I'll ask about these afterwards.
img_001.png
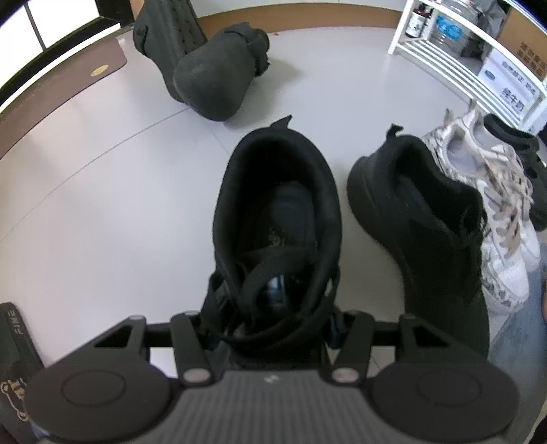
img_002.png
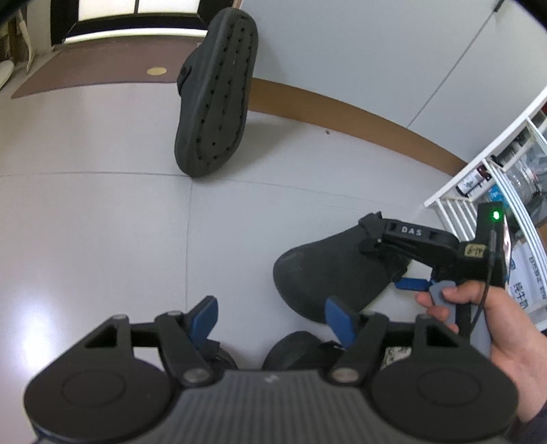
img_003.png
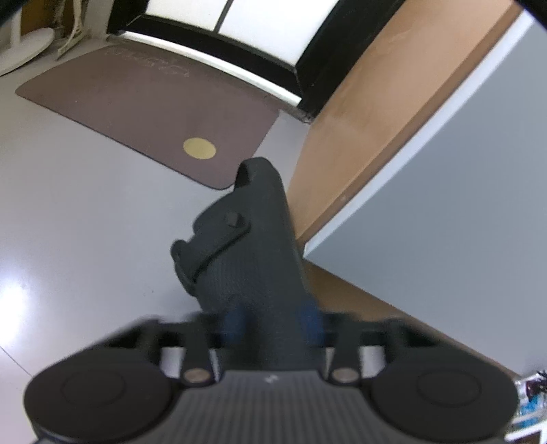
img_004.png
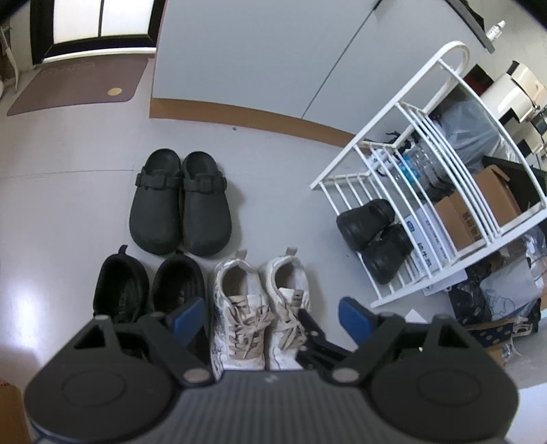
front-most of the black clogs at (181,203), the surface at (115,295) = The surface at (115,295)
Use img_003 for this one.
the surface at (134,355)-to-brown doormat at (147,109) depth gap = 29.2 cm
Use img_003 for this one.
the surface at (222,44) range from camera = 53.0 cm
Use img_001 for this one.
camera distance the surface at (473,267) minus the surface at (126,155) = -16.3 cm
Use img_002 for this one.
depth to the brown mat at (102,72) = 46.3 cm
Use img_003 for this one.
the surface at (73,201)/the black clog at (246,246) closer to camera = The black clog at (246,246)
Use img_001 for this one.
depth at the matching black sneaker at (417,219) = 17.8 cm
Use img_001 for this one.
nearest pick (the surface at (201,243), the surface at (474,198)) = The surface at (474,198)
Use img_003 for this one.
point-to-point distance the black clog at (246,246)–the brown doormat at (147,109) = 37.5 cm
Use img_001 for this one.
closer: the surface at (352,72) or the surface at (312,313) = The surface at (312,313)
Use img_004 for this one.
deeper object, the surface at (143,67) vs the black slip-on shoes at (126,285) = The surface at (143,67)
